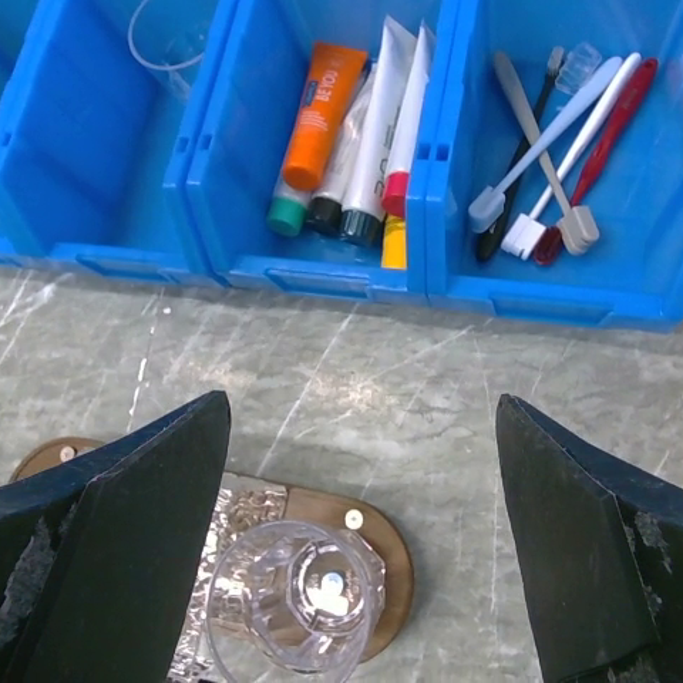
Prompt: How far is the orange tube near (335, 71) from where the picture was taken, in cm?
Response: 44.8

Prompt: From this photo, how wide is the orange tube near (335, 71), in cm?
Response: 3.2

